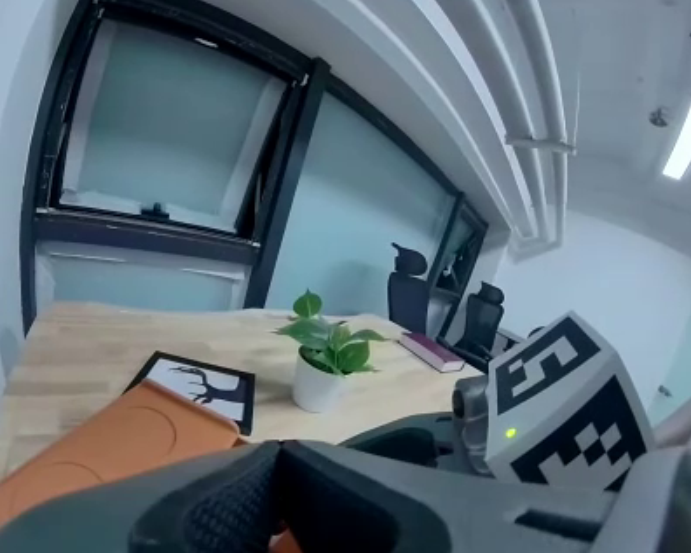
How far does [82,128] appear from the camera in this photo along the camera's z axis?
2.001 ft

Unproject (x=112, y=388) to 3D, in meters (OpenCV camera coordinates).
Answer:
(-0.351, 0.167, 0.278)

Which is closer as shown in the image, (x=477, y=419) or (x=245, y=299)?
(x=477, y=419)

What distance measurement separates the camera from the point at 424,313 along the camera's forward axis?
173.2cm

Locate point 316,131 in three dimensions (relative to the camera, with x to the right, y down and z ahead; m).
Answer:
(-0.113, -0.712, 1.241)

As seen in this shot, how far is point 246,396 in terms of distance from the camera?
397 mm

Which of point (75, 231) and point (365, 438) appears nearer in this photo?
point (365, 438)

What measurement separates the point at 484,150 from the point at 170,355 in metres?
2.22

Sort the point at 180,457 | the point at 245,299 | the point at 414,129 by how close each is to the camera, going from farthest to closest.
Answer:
1. the point at 414,129
2. the point at 245,299
3. the point at 180,457

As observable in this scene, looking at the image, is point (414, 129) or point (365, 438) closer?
point (365, 438)

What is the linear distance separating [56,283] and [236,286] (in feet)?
2.48

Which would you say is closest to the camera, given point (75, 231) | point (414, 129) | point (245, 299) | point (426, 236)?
point (75, 231)

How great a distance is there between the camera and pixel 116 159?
0.75m

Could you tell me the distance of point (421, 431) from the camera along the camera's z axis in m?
0.17

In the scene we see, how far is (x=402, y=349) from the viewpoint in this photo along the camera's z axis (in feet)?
3.23

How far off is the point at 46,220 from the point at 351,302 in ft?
5.52

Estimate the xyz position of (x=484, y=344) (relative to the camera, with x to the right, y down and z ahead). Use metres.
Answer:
(1.452, 0.655, 2.647)

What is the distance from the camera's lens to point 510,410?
103mm

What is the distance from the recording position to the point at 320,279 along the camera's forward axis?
5.070ft

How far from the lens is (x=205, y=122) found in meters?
0.94

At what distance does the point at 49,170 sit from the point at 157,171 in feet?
1.44

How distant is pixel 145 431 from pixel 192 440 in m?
0.05

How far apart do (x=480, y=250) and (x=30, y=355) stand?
355.6cm
